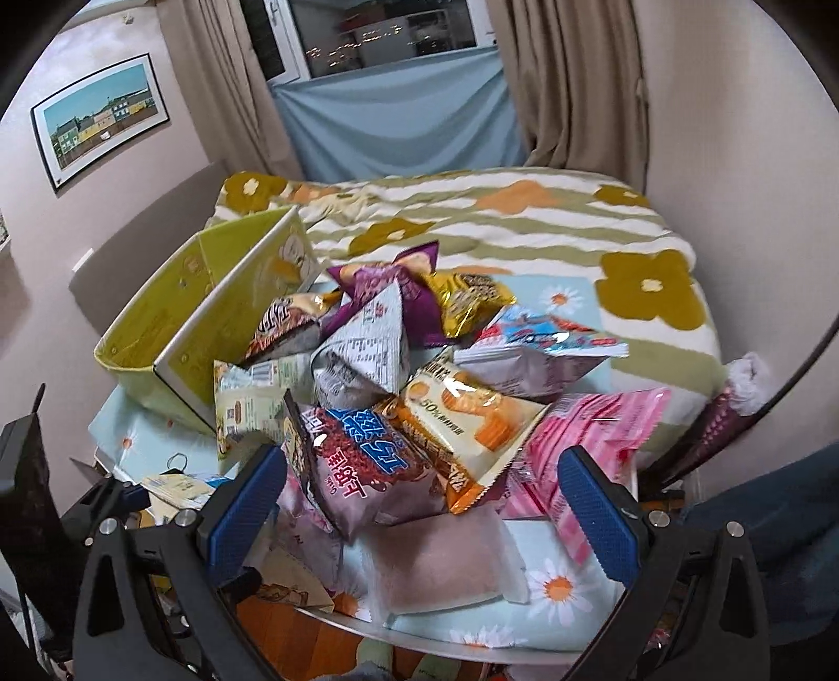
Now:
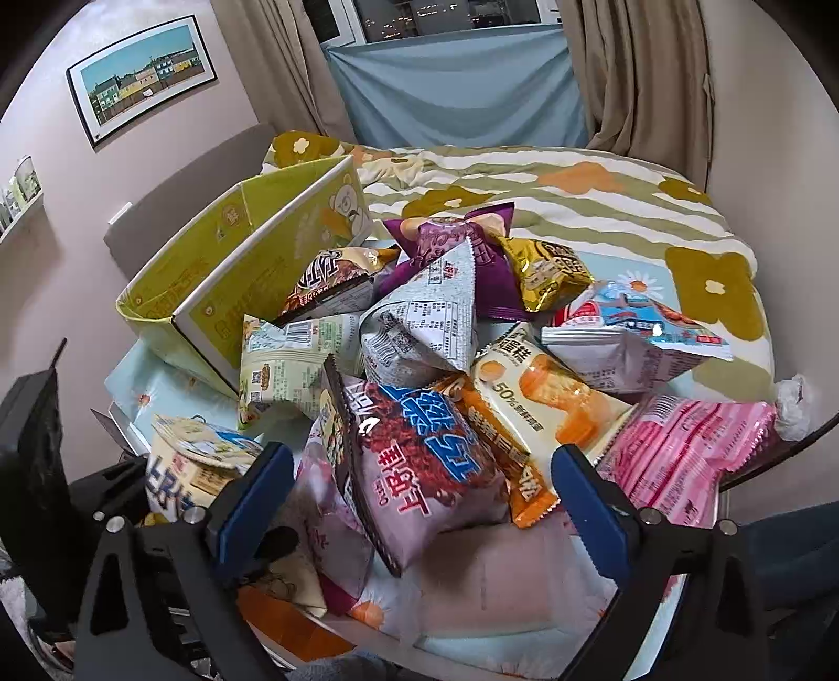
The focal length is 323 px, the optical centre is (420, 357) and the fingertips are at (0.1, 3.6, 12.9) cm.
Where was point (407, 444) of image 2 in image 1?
[348, 449]
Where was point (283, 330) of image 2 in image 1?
[249, 372]
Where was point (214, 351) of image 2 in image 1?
[190, 394]
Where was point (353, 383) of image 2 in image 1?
[307, 409]
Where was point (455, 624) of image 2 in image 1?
[413, 600]
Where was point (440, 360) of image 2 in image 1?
[375, 386]
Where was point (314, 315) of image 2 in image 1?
[273, 356]
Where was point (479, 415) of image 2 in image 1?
[410, 426]
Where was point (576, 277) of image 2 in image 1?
[490, 302]
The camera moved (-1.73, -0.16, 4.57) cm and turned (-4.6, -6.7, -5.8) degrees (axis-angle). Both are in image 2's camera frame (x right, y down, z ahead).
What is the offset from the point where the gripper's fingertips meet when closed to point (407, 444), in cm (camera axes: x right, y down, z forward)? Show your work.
Match in image 1: (348, 449)
Lens distortion: too large to triangulate
Depth ≈ 12.1 cm
Right of the camera = (x - centre x) · depth / focal length = (407 - 420) · 12.1 / 323 = -0.5 cm
Down from the camera = (y - centre y) · depth / focal length = (444 - 357) · 12.1 / 323 = 3.3 cm
Offset = (right, down, depth) - fingertips = (-0.5, 3.3, 12.1) - (0.1, 3.6, 12.9) = (-0.6, -0.3, -0.8) cm
If I closed now, would that point be between the fingertips? yes
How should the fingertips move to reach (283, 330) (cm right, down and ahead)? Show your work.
Match in image 1: (249, 372)
Lens distortion: too large to triangulate
Depth ≈ 23.4 cm
Right of the camera ≈ -10.6 cm
Down from the camera ≈ -2.1 cm
Offset = (right, down, depth) - fingertips = (-10.6, -2.1, 23.4) - (0.1, 3.6, 12.9) = (-10.7, -5.7, 10.5) cm
If I closed now, would that point be between the fingertips? no
